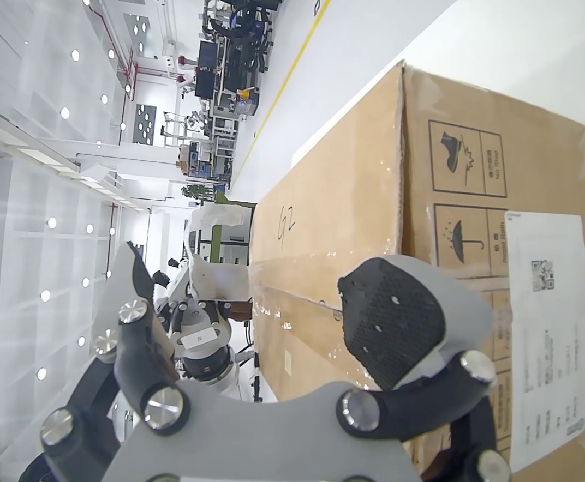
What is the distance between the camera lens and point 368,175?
0.136 meters

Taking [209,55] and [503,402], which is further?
[209,55]

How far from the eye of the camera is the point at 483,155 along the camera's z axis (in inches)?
4.89

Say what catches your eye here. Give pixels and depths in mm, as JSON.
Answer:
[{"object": "white label", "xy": [548, 335], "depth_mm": 133}]

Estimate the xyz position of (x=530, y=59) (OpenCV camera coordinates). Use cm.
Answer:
(18.4, -13.9, 18.5)

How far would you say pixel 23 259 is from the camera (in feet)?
12.886

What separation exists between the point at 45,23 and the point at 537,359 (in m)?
6.248

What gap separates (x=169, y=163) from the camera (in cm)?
518.3

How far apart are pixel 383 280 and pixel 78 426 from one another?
94mm

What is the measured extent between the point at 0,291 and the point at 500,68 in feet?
19.268

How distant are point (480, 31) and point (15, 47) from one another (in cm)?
558.1

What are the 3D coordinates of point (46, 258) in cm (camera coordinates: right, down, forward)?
(-460.6, 33.9, 441.2)

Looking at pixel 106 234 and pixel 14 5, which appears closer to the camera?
pixel 14 5

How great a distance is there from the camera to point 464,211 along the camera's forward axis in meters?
0.118

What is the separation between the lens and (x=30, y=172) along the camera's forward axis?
13.191 feet

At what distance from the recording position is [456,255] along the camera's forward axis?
0.116 m

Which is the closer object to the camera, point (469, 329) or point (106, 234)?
point (469, 329)

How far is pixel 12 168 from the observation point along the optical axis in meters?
3.676
